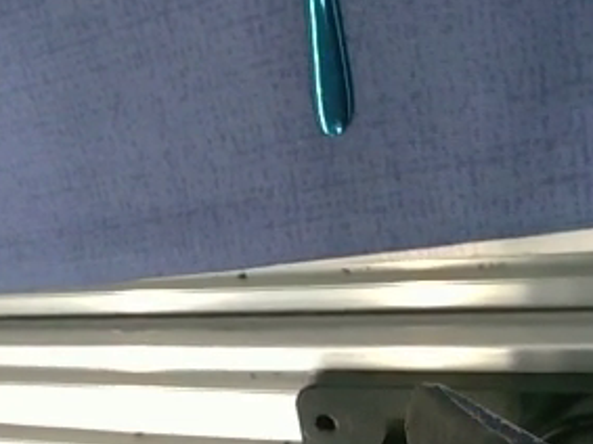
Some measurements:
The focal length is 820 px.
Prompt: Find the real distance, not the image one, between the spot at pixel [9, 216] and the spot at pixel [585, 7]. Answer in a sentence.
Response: I get 197 millimetres.

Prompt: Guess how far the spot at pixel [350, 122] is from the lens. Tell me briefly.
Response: 243 millimetres or so.

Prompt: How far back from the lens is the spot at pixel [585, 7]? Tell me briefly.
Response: 213 millimetres.

